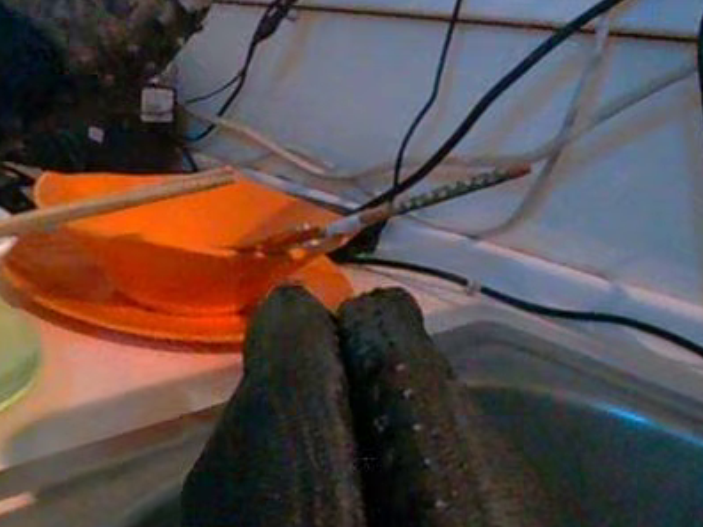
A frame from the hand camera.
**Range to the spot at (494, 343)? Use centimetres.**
The camera is 45.1 centimetres from the spot at (494, 343).

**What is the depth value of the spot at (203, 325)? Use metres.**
0.392 metres from the camera.

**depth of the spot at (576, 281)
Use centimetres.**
It's 49.8 centimetres away.

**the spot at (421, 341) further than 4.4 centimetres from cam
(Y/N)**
Y.

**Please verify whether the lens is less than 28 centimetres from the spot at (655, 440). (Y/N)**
N.

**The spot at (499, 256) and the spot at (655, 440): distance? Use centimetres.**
Looks like 17.9 centimetres.

